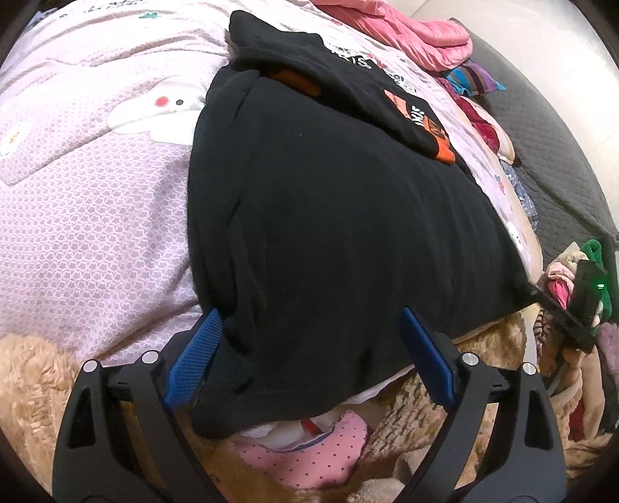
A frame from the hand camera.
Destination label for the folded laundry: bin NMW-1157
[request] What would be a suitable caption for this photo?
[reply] A gripper with blue finger pads is held over clothing spread on a bed-like surface.
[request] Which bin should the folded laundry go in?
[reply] The folded laundry should go in bin NMW-1157.
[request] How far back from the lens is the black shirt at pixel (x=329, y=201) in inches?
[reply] 5.2 in
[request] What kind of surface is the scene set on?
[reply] Soft patterned bedding
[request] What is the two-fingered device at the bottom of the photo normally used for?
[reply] It is used for grasping and holding objects.
